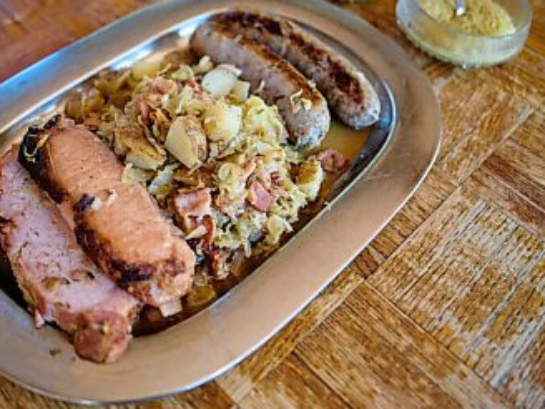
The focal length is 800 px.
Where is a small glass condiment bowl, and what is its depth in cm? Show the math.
Position in the image: (452, 35)
Endpoints: (397, 5), (529, 30)
Size in pixels = √((529 − 397)² + (30 − 5)²) = 134 px
Real size ≈ 9.5 cm
Distance from the camera = focal length × real size / size in pixels = 800 × 9.5 / 134 = 56.7 cm
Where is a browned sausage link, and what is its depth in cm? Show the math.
Position in the image: (313, 64)
Endpoints: (225, 12), (378, 113)
Size in pixels = √((378 − 225)² + (113 − 12)²) = 183 px
Real size ≈ 11.8 cm
Distance from the camera = focal length × real size / size in pixels = 800 × 11.8 / 183 = 51.6 cm
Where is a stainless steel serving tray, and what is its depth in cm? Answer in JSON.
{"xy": [251, 295], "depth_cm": 42.8}
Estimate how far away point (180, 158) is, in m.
0.459
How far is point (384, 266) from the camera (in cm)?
46.0
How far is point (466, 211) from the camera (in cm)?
48.7
